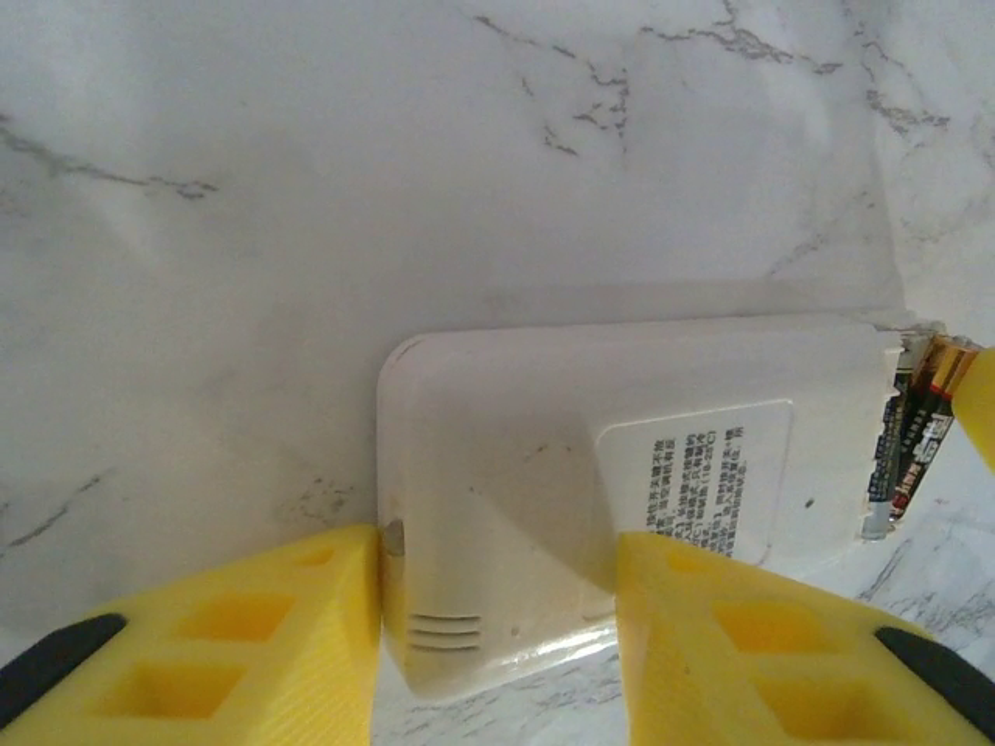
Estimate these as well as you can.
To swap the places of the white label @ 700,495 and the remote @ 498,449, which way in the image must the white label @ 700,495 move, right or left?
left
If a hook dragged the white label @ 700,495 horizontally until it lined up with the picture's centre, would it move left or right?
left
